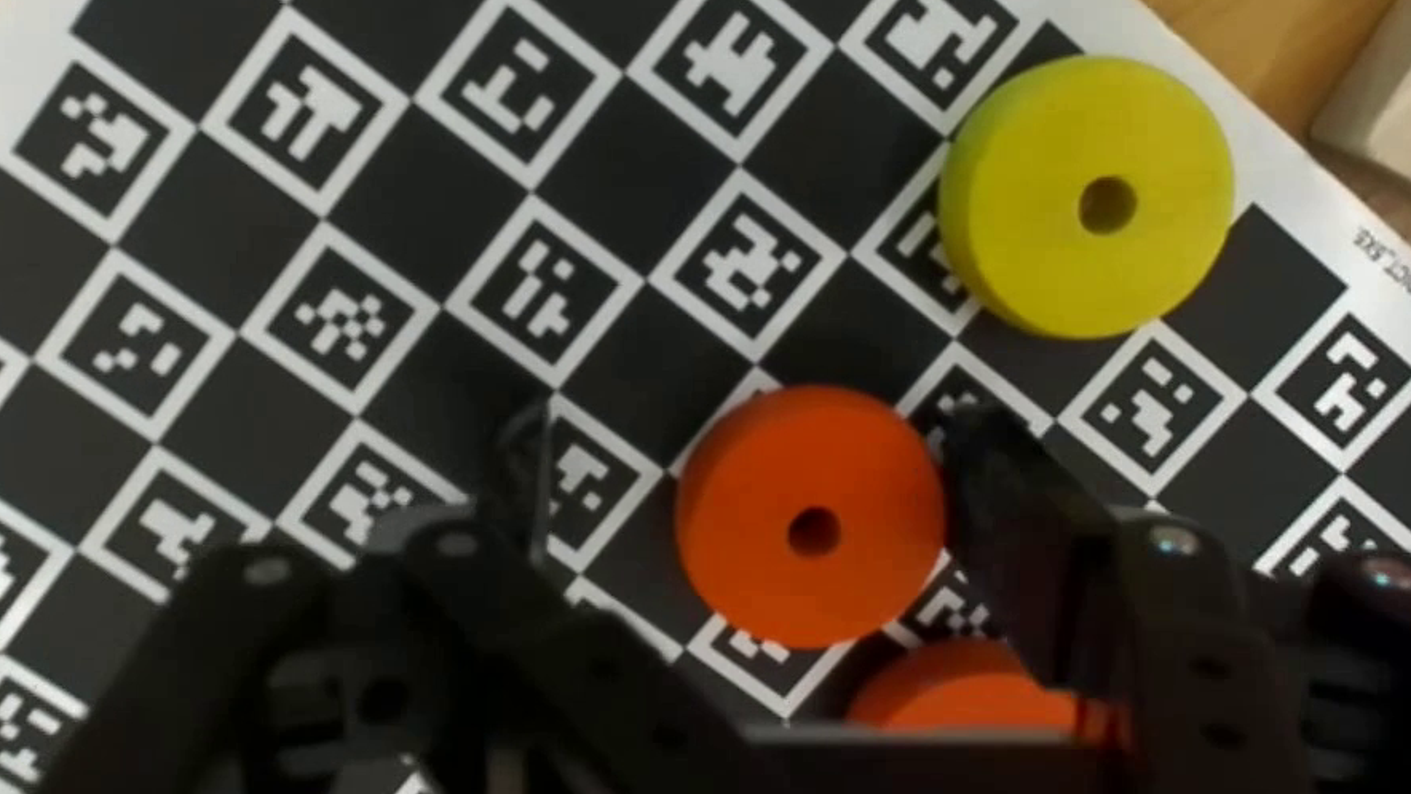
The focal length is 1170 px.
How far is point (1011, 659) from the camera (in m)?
0.168
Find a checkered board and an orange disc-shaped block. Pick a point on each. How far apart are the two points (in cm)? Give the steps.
Checkered board: pixel (423, 192), depth ≈ 15.7 cm
Orange disc-shaped block: pixel (766, 500), depth ≈ 15.8 cm
Difference across the image ≈ 6.2 cm
Depth difference = 15.8 - 15.7 = 0.1 cm
Distance = √(difference across the image² + depth difference²) = √(6.2² + 0.1²) = 6.2 cm
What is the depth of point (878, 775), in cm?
9.2
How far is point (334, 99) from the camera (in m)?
0.153
